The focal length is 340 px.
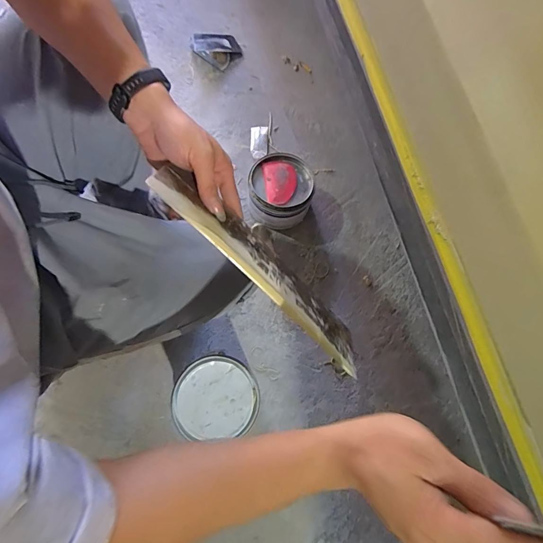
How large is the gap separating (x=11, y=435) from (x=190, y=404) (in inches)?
14.13

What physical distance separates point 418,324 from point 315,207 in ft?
1.231

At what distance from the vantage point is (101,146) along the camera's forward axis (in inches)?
19.23

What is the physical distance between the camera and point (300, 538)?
0.662 m

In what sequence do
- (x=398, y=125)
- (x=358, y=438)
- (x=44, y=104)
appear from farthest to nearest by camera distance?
(x=44, y=104), (x=398, y=125), (x=358, y=438)

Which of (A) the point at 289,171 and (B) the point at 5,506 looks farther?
(A) the point at 289,171

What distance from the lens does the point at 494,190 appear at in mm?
238

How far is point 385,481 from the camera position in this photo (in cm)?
22.0

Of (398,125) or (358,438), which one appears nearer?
(358,438)

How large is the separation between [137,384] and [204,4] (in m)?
1.062

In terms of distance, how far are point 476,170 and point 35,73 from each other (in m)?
0.461

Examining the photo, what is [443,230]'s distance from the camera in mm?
318

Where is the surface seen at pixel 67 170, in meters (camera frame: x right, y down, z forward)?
(-0.288, -0.143, 0.483)

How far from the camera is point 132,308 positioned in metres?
0.458

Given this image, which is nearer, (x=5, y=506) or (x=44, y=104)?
(x=5, y=506)

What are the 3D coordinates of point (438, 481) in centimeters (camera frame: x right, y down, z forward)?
(10.5, 13.3, 21.5)

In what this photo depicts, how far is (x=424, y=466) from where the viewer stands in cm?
21.8

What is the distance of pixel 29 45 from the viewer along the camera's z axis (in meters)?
0.370

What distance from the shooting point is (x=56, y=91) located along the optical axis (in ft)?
1.300

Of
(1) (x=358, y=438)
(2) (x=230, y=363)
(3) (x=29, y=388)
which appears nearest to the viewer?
(1) (x=358, y=438)

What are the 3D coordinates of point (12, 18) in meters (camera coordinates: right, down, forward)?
(-0.271, -0.265, 0.357)

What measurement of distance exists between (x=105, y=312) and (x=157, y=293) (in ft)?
0.226

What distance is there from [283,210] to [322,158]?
9.76 inches
